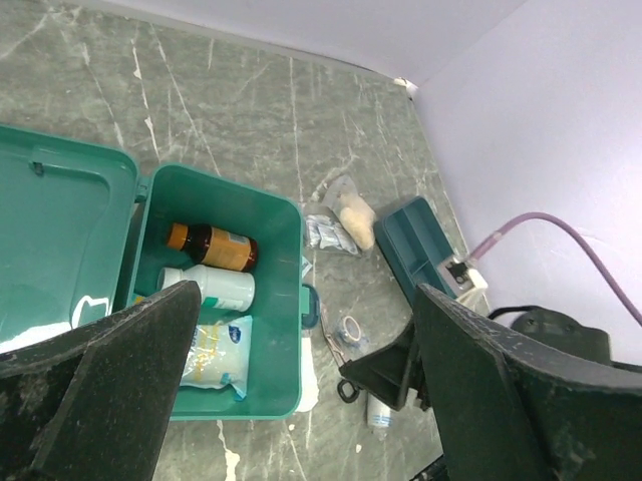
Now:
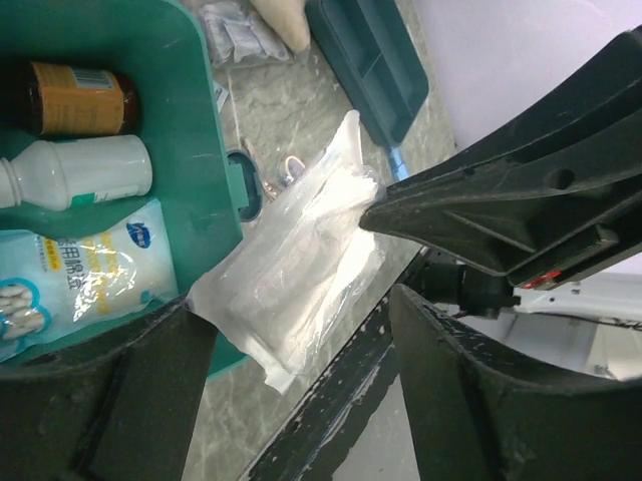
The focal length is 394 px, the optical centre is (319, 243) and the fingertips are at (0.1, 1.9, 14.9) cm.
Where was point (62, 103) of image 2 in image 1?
[219, 247]
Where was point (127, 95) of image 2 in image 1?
[252, 251]
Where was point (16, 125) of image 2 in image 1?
[191, 255]
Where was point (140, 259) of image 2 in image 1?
[230, 349]
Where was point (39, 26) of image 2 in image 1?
[224, 209]
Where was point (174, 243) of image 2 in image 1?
[253, 346]
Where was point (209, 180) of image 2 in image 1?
[286, 312]
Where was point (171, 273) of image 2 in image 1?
[245, 366]
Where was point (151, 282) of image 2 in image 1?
[232, 368]
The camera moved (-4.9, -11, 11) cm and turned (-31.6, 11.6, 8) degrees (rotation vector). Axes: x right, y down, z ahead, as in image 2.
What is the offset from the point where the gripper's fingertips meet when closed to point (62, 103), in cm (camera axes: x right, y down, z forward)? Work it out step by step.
Match in image 1: (219, 247)
Lens distortion: small
Without the rotation = (219, 247) rotated by (31.6, -11.6, -8) degrees = (86, 22)
Disparity in y = 22 − 103 = -81 px
Pixels from centre = 22 − 243 = -221 px
Depth = (focal length × move down − pixels from centre × move ahead) / disparity = (394 × (-11) − (-221) × 11) / (-81) = (-4334 − (-2431)) / (-81) = -1903 / (-81) = 23.5 cm
Right of the camera ≈ -15.6 cm
Down from the camera ≈ -8.4 cm
Offset = (right, down, depth) − fingertips = (-15.6, -8.4, 23.5) − (0.1, 1.9, 14.9) = (-15.7, -10.3, 8.6) cm
Between the fingers? no
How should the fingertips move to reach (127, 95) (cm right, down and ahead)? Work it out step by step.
Match in image 1: (252, 251)
Lens distortion: small
Without the rotation = (252, 251) rotated by (31.6, -11.6, -8) degrees = (130, 23)
Disparity in y = 23 − 95 = -72 px
Pixels from centre = 23 − 243 = -220 px
Depth = (focal length × move down − pixels from centre × move ahead) / disparity = (394 × (-11) − (-220) × 11) / (-72) = (-4334 − (-2420)) / (-72) = -1914 / (-72) = 26.6 cm
Right of the camera ≈ -13.1 cm
Down from the camera ≈ -10.0 cm
Offset = (right, down, depth) − fingertips = (-13.1, -10.0, 26.6) − (0.1, 1.9, 14.9) = (-13.2, -11.9, 11.7) cm
Between the fingers? no
